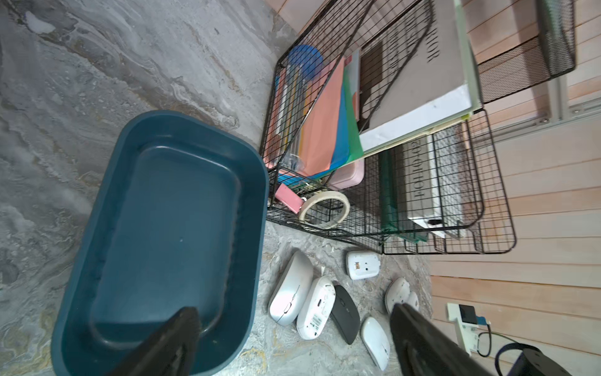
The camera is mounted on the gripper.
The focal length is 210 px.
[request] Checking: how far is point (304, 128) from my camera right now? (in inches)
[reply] approximately 15.3 inches
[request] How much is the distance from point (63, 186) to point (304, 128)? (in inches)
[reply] approximately 12.7 inches
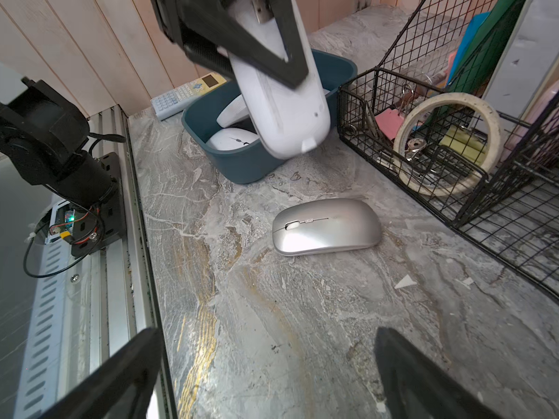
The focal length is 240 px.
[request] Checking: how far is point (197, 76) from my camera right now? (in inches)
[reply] approximately 23.7 inches
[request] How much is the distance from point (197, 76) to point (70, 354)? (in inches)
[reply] approximately 23.3 inches
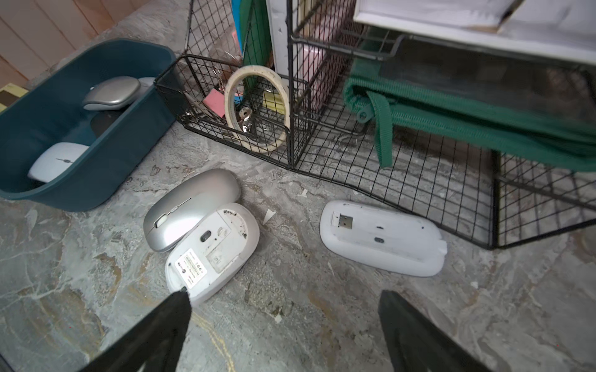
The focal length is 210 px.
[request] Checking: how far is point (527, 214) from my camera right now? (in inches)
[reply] approximately 8.7 inches
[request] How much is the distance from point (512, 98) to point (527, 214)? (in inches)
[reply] approximately 6.2 inches
